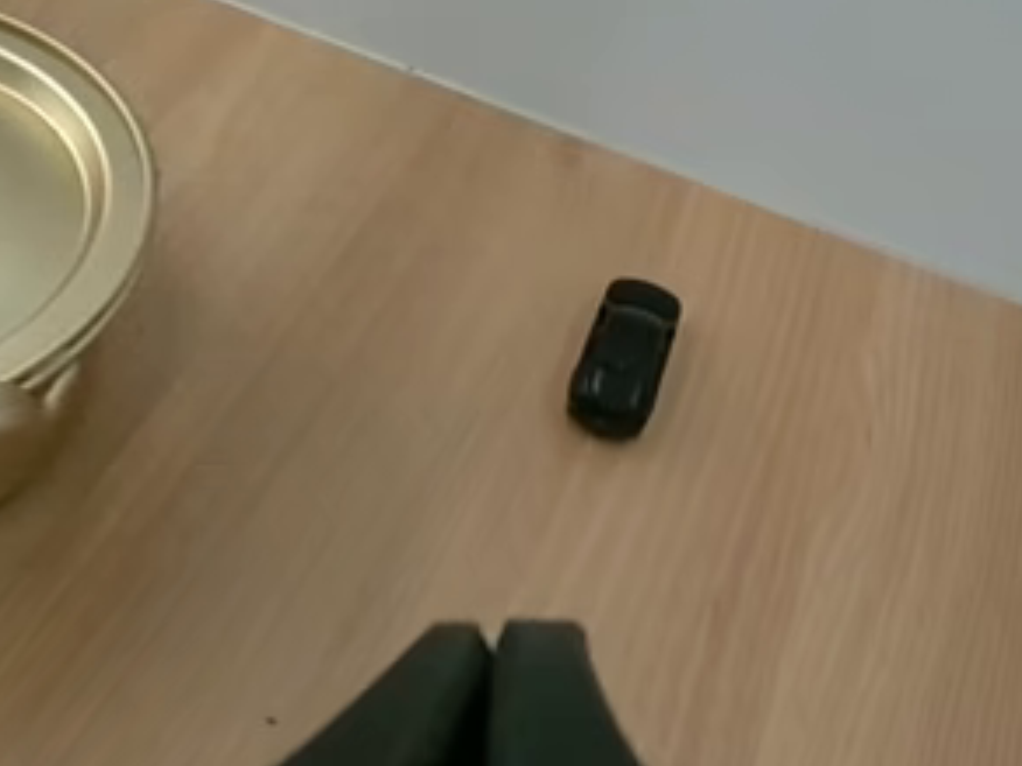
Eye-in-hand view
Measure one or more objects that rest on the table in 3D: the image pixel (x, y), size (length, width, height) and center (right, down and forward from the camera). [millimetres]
black toy car: [614, 386], [60, 27, 21], [37, -7, 448] mm

